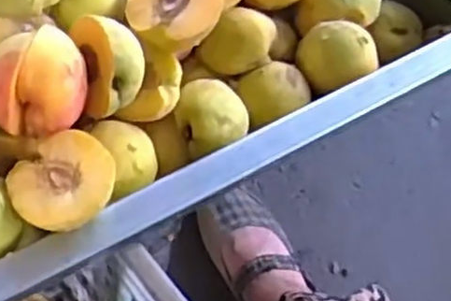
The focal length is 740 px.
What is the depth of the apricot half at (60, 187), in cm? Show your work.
Endpoints: (22, 219), (103, 145)
Actual size ≈ 6.2 cm
Apparent size = √((103 - 22)² + (219 - 145)²) = 110 px
Distance from the camera = focal length × actual size / apparent size = 740 × 6.2 / 110 = 41.7 cm
